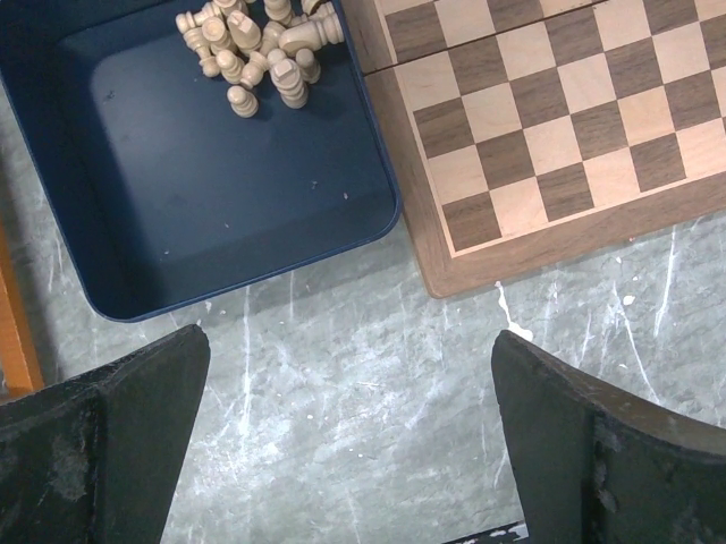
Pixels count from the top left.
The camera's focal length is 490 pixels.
What side-to-side motion aligns the claw with the board at (632,113)?
0.167 metres to the right
left or right to line up w/ the dark blue tray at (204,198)?
left
